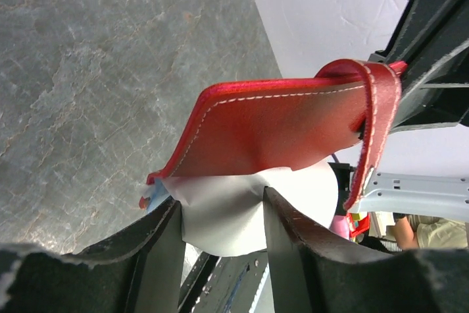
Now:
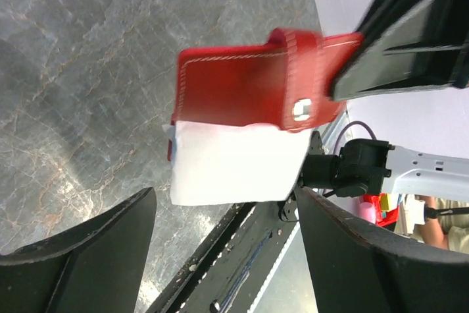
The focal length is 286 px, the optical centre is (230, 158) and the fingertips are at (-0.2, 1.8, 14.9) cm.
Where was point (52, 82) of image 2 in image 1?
[0, 159]
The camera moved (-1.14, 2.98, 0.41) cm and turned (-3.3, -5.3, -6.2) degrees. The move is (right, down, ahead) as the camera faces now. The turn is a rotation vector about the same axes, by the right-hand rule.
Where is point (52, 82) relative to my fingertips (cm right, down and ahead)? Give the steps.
In image 1: (0, 159)
Lens distortion: small
Corrected for the turn = (0, 159) rotated by (3.3, 5.3, 6.2) degrees = (42, 121)
Parallax in y = 121 - 82 = 39 px
Pixels from centre = 121 - 158 = -37 px
Depth = (focal length * move down - pixels from centre * move ahead) / parallax = (286 * 2.98 - (-37) * 0.41) / 39 = (852.28 - (-15.17)) / 39 = 867.45 / 39 = 22.2 cm
Right of the camera = (x - centre x) * depth / focal length = (52 - 230) * 22.2 / 286 = -13.8 cm
Down from the camera = (y - centre y) * depth / focal length = (82 - 158) * 22.2 / 286 = -5.9 cm
Offset = (right, down, depth) - fingertips = (-13.8, -5.9, 22.2) - (-0.2, 1.8, 14.9) = (-13.6, -7.7, 7.3) cm
Between the fingers? no
